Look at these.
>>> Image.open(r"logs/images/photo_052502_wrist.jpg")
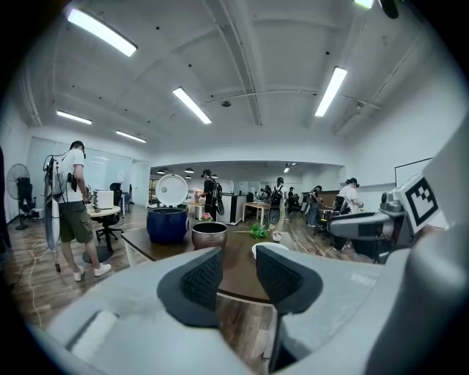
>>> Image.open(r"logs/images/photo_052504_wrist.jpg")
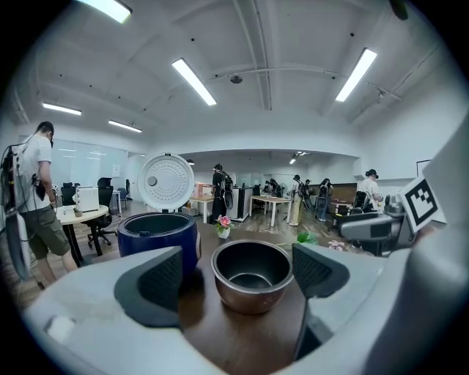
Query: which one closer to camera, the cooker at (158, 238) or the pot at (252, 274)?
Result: cooker
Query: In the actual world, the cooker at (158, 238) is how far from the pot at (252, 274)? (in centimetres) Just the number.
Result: 35
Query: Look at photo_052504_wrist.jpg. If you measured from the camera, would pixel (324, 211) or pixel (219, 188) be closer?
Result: pixel (219, 188)
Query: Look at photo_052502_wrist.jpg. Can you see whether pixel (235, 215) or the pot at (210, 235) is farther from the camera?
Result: pixel (235, 215)
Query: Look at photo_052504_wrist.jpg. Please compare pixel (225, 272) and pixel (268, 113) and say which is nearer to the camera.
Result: pixel (225, 272)
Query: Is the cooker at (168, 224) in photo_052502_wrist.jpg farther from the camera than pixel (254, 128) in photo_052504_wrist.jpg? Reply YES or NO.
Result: NO.
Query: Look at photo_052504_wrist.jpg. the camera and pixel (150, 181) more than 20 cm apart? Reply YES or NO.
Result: YES.
